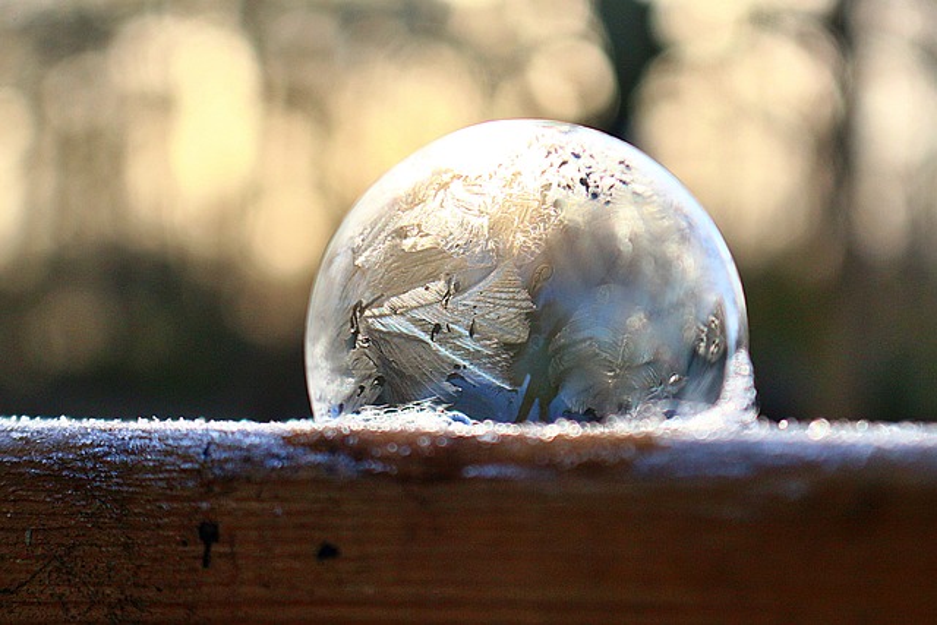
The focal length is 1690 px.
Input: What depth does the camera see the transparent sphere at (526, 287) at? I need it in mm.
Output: About 227 mm from the camera.
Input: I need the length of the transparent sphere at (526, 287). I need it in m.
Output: Best guess, 0.058 m.
